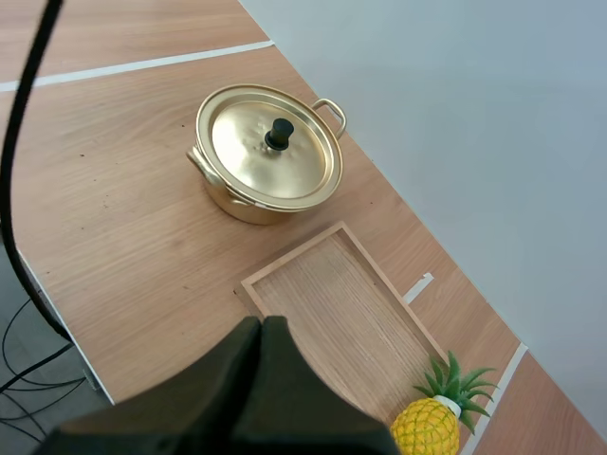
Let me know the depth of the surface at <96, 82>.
43.2 centimetres.

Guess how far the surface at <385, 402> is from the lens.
38.5 centimetres.

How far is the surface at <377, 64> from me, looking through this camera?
50.0 centimetres.

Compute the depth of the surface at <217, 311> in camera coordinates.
36.6 centimetres.

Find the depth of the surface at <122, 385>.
30.4 centimetres.

